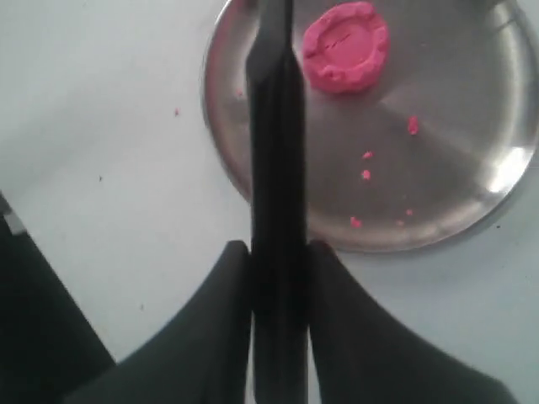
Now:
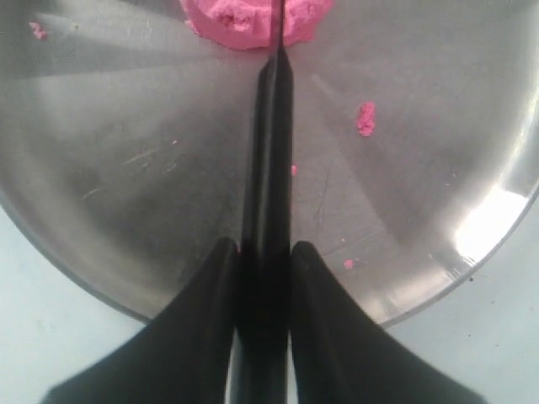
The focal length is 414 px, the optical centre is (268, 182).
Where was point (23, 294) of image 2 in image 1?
[217, 228]
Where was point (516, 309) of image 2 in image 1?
[507, 264]
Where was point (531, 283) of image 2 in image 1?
[517, 248]
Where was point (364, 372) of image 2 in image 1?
on the gripper
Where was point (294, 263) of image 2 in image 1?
on the gripper
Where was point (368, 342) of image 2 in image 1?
on the gripper
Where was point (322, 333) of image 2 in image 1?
on the gripper
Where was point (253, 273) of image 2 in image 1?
on the gripper
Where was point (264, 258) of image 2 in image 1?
on the gripper
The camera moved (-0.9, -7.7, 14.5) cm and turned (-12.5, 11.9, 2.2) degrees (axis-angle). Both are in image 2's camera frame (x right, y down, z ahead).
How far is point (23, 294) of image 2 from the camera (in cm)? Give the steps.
Match in image 1: (217, 228)
Lens distortion: small
Corrected for the turn = (217, 228) rotated by (12.5, -11.9, -2.2) degrees = (126, 141)
Shift in y = 141 - 294 = -153 px
Pixels from centre = 141 - 182 = -41 px
Depth = (focal length × move down - pixels from centre × move ahead) / shift = (414 × (-7.7) - (-41) × 14.5) / (-153) = (-3187.8 - (-594.5)) / (-153) = -2593.3 / (-153) = 16.9 cm
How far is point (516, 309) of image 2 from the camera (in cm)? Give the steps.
Match in image 1: (507, 264)
Lens distortion: small
Corrected for the turn = (507, 264) rotated by (12.5, -11.9, -2.2) degrees = (401, 163)
Shift in y = 163 - 309 = -146 px
Pixels from centre = 163 - 182 = -19 px
Depth = (focal length × move down - pixels from centre × move ahead) / shift = (414 × (-7.7) - (-19) × 14.5) / (-146) = (-3187.8 - (-275.5)) / (-146) = -2912.3 / (-146) = 19.9 cm
